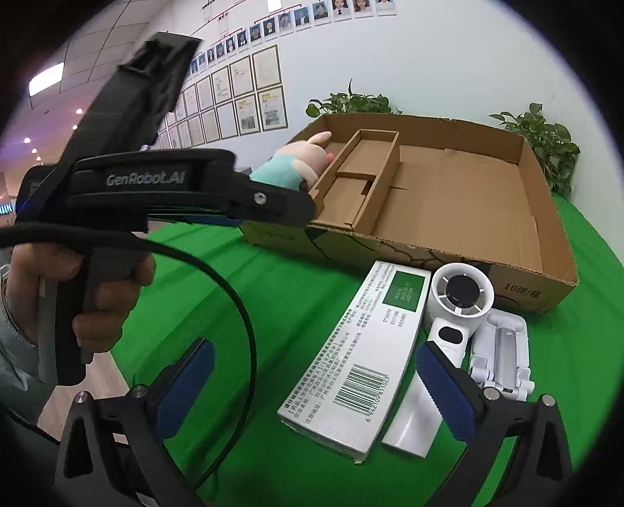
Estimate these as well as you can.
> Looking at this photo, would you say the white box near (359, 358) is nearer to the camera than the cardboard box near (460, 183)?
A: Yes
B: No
A
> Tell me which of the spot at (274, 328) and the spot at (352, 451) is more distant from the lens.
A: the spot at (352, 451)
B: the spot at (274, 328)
B
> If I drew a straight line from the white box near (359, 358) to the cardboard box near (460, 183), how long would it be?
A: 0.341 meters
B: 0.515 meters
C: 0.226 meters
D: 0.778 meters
A
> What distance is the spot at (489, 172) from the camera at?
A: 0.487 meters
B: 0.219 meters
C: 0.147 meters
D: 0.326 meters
D
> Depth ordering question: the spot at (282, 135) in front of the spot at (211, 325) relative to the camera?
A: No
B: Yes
A
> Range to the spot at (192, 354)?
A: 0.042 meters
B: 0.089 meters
B
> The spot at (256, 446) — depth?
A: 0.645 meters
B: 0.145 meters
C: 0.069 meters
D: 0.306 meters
B
